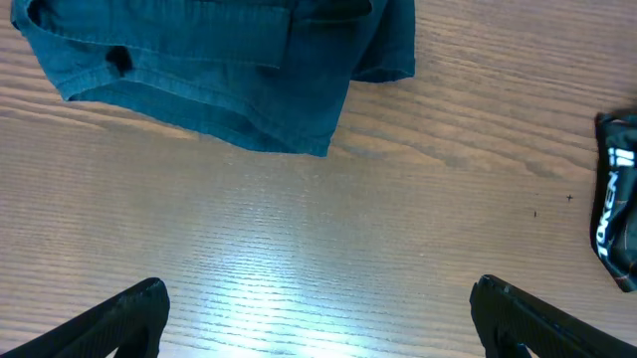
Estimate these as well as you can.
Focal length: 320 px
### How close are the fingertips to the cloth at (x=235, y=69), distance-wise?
201mm.

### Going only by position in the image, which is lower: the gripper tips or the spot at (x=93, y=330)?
The spot at (x=93, y=330).

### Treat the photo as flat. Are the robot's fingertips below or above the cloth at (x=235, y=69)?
Below.

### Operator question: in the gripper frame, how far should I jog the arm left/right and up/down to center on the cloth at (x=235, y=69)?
Left 65mm, then up 40mm.

